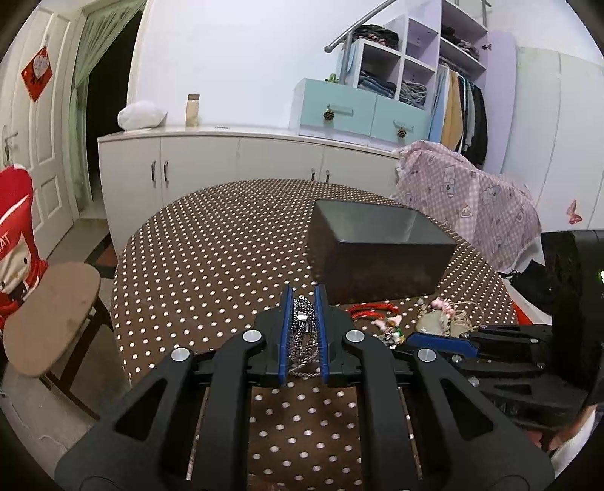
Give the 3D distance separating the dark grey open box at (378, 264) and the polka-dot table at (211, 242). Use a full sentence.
As the crow flies, the dark grey open box at (378, 264) to the polka-dot table at (211, 242) is 19 cm.
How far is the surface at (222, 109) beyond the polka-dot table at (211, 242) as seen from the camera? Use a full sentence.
Seen from the camera, the surface at (222, 109) lies further off than the polka-dot table at (211, 242) by about 95 cm.
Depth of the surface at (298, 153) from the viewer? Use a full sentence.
The surface at (298, 153) has a depth from the camera of 99 cm.
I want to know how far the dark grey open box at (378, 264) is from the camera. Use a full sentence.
The dark grey open box at (378, 264) sits 19 cm from the camera.
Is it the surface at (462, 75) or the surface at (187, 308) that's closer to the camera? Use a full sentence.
Depth-wise, of the surface at (462, 75) and the surface at (187, 308), the nearer is the surface at (187, 308).
